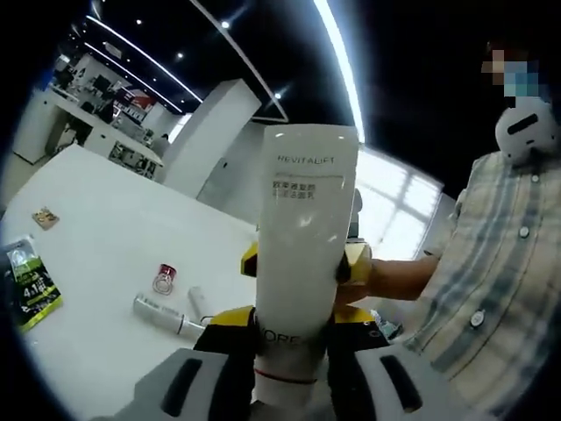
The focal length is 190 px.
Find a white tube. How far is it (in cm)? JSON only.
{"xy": [310, 158], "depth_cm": 7.7}
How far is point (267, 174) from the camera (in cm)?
8.2
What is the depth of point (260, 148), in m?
3.38
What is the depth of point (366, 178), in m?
2.63
